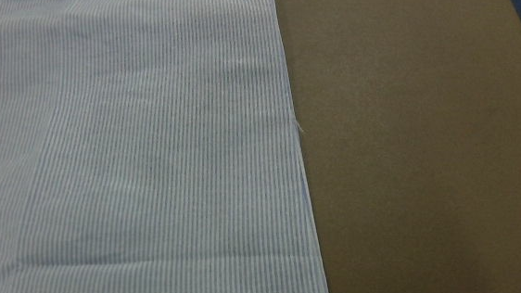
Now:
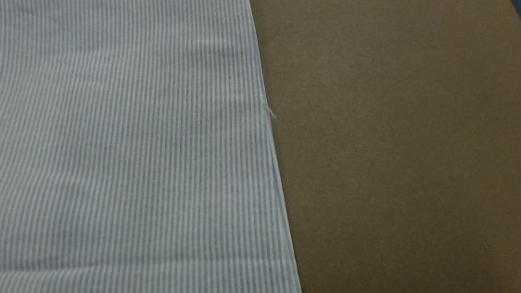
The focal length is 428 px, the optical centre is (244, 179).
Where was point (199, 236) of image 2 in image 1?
[239, 236]
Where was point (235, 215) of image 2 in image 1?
[269, 217]
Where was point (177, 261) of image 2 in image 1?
[221, 256]
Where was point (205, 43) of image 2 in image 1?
[239, 62]
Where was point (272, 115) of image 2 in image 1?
[299, 128]
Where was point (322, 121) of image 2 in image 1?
[344, 134]
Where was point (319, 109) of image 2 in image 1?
[341, 123]
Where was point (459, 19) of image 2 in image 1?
[470, 35]
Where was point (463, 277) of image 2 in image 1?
[467, 272]
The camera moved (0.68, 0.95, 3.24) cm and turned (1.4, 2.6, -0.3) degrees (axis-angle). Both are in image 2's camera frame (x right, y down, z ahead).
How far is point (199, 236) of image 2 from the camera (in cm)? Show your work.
In image 1: (239, 236)
Lens distortion: small
With the camera's turn undone = (239, 236) rotated by (-1.4, -2.6, 0.3) degrees = (219, 247)
Shift in x = 219 - 199 = 20 px
Pixels from centre = 219 - 244 = -25 px
Depth = (focal length * move right - pixels from centre * move ahead) / shift = (428 * 0.68 - (-25) * 3.24) / 20 = (291.04 - (-81)) / 20 = 372.04 / 20 = 18.6 cm
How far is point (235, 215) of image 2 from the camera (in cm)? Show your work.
In image 1: (269, 217)
Lens distortion: small
With the camera's turn undone = (269, 217) rotated by (-1.4, -2.6, 0.3) degrees = (249, 228)
Shift in x = 249 - 235 = 14 px
Pixels from centre = 249 - 244 = 5 px
Depth = (focal length * move right - pixels from centre * move ahead) / shift = (428 * 0.68 - 5 * 3.24) / 14 = (291.04 - 16.2) / 14 = 274.84 / 14 = 19.6 cm
